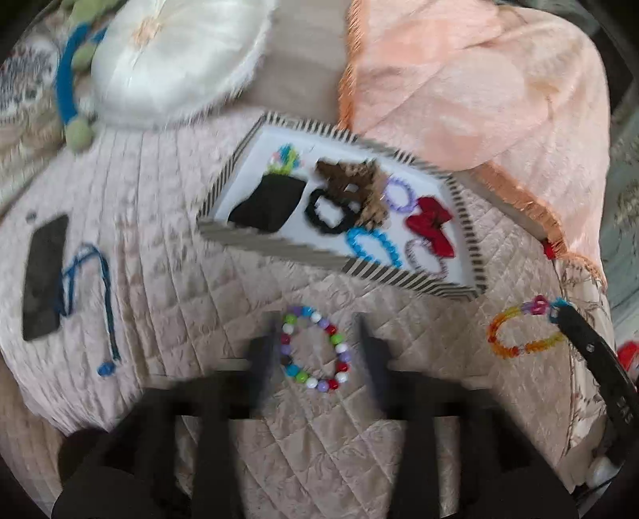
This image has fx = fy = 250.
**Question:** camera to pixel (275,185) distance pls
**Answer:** 23.7 cm.

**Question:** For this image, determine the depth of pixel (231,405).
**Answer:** 6.5 cm.

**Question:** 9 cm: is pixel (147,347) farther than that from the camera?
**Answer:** Yes.

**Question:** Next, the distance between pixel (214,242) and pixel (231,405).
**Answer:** 19.6 cm.

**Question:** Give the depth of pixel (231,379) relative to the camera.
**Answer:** 7.4 cm.

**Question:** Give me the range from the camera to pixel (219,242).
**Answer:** 23.1 cm.

